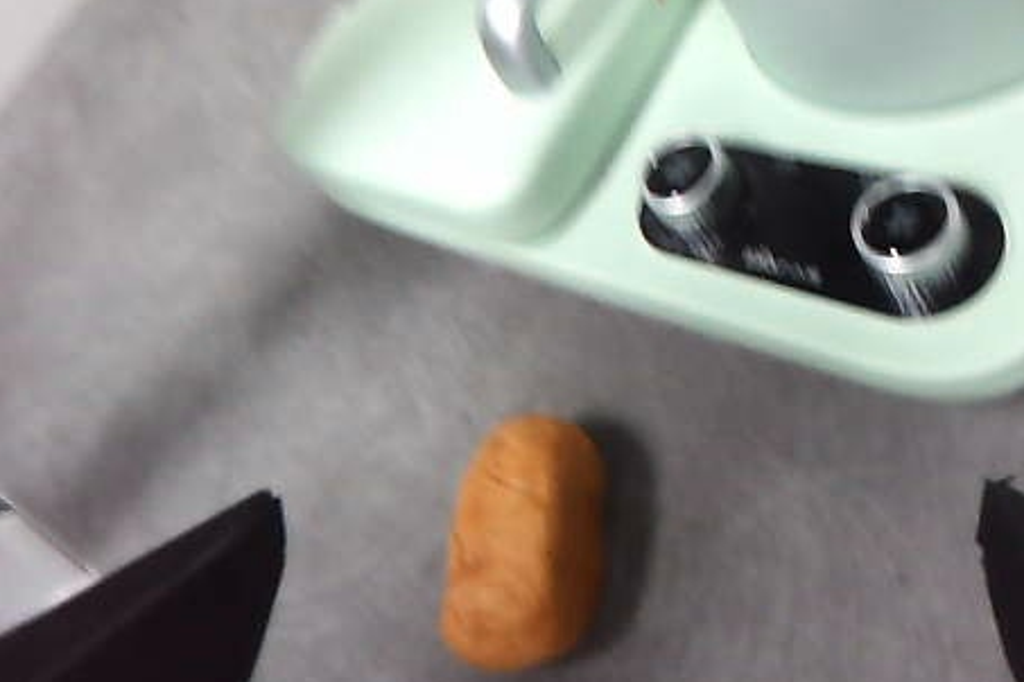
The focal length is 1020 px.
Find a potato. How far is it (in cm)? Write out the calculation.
Position in the image: (525, 549)
Opposite edges: (512, 670), (542, 417)
Size in the image = sqrt((542 - 512)^2 + (670 - 417)^2) = 255 px
Physical size: about 8.8 cm
Depth = focal length * physical size / size in the image = 1020 * 8.8 / 255 = 35.2 cm
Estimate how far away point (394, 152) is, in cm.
41.8
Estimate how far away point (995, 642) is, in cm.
31.0
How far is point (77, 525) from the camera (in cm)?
52.8
